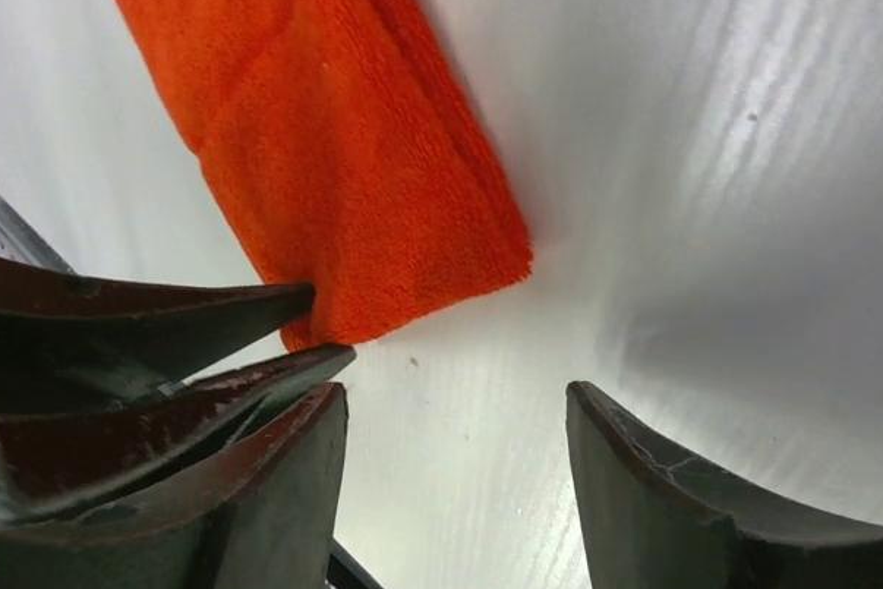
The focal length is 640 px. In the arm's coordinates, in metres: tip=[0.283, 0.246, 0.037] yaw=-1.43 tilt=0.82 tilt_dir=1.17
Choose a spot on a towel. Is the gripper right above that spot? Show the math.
Towel: pixel (315, 100)
Where the gripper would land: (536, 342)
Gap right in the picture ≈ -0.075 m
Gap up in the picture ≈ 0.055 m
Picture right, in the arm's axes = (cos(yaw), sin(yaw)) = (cos(-1.43), sin(-1.43)) = (0.140, -0.990)
Picture up, in the arm's axes = (-sin(yaw), cos(yaw)) = (0.990, 0.140)
Move = gap right × picture right + gap up × picture up = -0.075 × (0.140, -0.990) + 0.055 × (0.990, 0.140) = (0.044, 0.082) m
New position = tip + move = (0.283, 0.246) + (0.044, 0.082) = (0.327, 0.328) m
Length of the move = √(0.044² + 0.082²) = 0.093 m
Lined up (within 0.02 m)? 0.093 ≥ 0.02, so no
